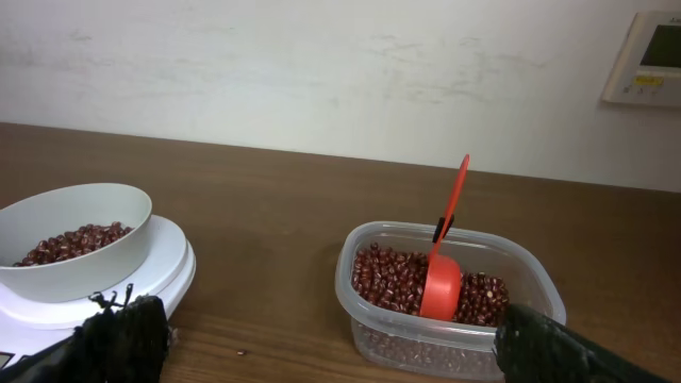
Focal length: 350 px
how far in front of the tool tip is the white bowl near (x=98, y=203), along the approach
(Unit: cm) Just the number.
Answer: 22.1
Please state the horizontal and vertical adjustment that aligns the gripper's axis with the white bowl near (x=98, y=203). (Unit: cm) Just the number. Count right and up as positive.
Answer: (-23.1, -7.7)
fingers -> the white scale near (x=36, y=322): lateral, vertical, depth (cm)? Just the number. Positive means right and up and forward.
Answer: (-22.3, -12.3, +11.6)
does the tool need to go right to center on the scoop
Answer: yes
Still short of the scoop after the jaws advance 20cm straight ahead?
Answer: no
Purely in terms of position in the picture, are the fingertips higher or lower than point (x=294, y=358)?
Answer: higher
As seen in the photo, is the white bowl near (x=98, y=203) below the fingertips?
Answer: no
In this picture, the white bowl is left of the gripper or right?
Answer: left
